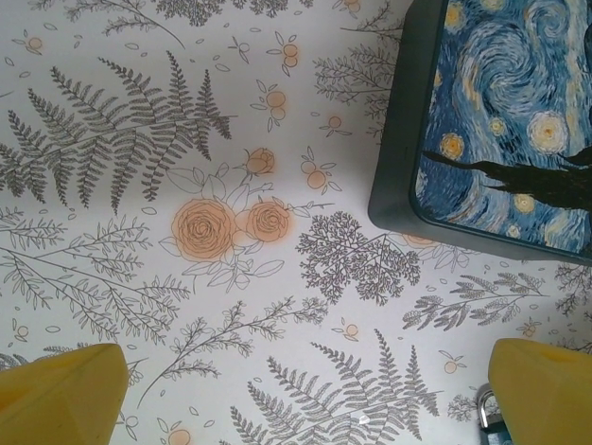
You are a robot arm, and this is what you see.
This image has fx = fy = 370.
Input: the depth at the padlock at [486, 419]?
Output: 245 mm.
Input: distance from camera to point [120, 326]?
Output: 227 mm.
Input: If you measured straight from the padlock at [486, 419] to point [148, 43] with a ruler, what would you get?
Output: 340 mm.
Input: Camera distance of point [574, 278]?
Output: 262 mm.
Input: Point [154, 208] and point [196, 10]: distance?
Output: 138 mm.
